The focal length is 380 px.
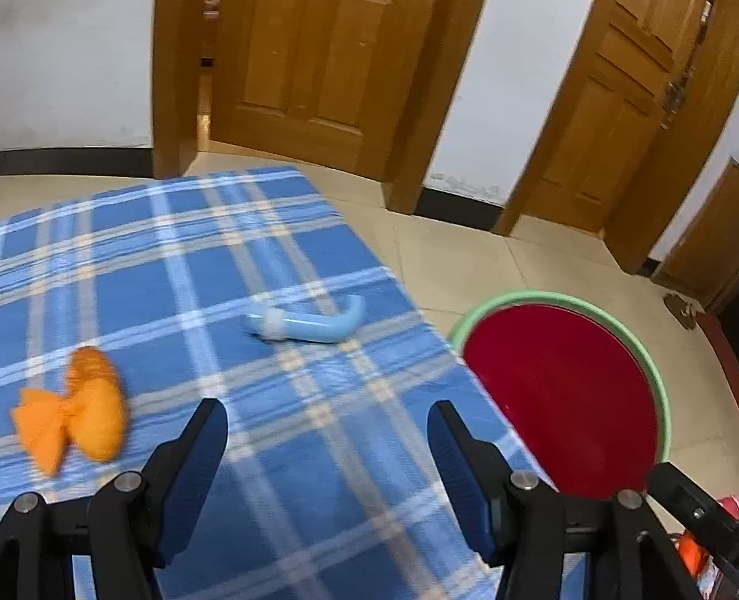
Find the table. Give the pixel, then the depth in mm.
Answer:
(275, 517), 149 mm

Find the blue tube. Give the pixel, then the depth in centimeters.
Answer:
(306,322), 21.4 centimeters

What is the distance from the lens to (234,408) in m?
0.181

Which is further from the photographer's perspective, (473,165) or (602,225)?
(602,225)

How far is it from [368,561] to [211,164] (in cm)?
151.2

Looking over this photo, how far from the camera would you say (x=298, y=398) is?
19.6 cm

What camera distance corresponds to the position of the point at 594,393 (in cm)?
35.9

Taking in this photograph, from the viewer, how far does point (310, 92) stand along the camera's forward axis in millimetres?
1317

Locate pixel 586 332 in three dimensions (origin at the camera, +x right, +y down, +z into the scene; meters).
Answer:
(0.228, 0.032, 0.353)

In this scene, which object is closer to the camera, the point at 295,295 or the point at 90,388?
the point at 90,388

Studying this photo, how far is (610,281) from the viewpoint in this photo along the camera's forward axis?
1.582 m

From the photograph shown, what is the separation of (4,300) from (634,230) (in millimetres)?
2252

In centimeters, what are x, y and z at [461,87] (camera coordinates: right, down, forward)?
(31.2, -68.2, 107.2)

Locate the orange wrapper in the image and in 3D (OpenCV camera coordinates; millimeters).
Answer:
[79,409], at (-132, 51, 133)

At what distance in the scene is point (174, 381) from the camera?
0.180 m

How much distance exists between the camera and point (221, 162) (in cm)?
138.0

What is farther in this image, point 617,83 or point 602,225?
point 602,225

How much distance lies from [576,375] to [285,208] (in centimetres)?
34.7

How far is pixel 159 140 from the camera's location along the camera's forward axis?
3.640 ft

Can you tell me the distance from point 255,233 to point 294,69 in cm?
129.8
